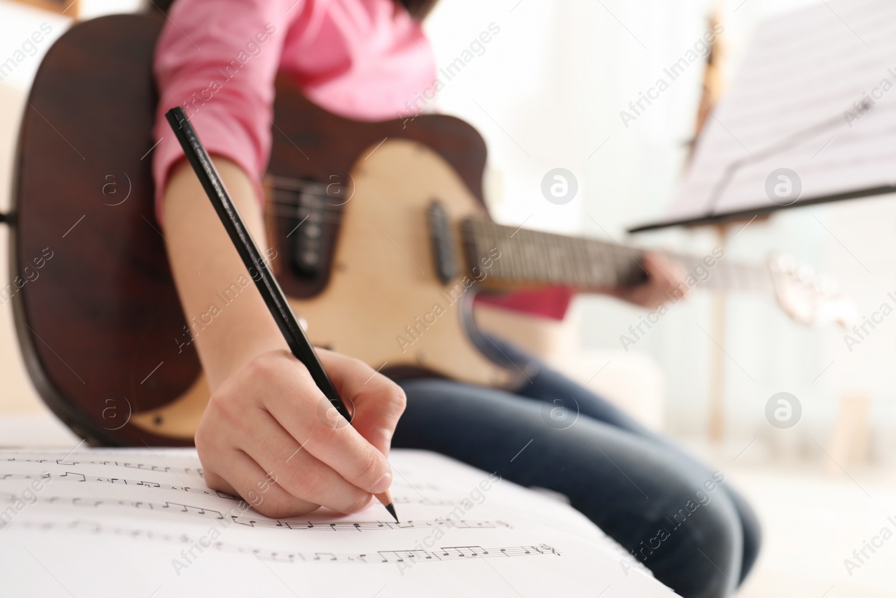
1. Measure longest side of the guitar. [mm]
Estimated 880 millimeters.
